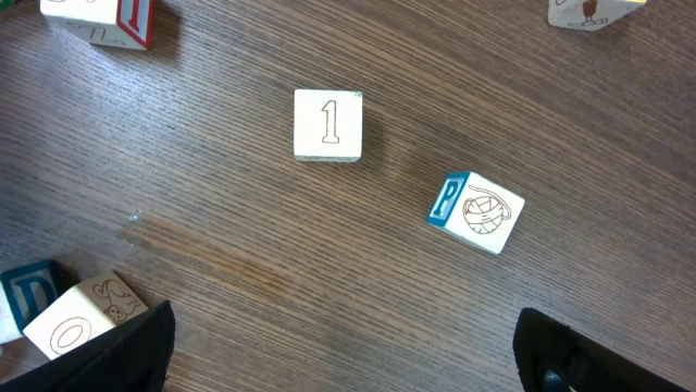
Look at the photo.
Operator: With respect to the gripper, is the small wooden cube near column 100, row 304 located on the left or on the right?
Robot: left
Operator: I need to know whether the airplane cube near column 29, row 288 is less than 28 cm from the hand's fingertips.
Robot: Yep.
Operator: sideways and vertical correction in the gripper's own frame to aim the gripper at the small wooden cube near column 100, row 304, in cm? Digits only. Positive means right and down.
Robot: (-10.7, 3.6)
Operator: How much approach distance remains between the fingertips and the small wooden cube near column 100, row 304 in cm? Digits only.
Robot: 4.7
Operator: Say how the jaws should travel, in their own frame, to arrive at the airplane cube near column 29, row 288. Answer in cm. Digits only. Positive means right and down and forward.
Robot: (-14.4, 3.4, 5.4)
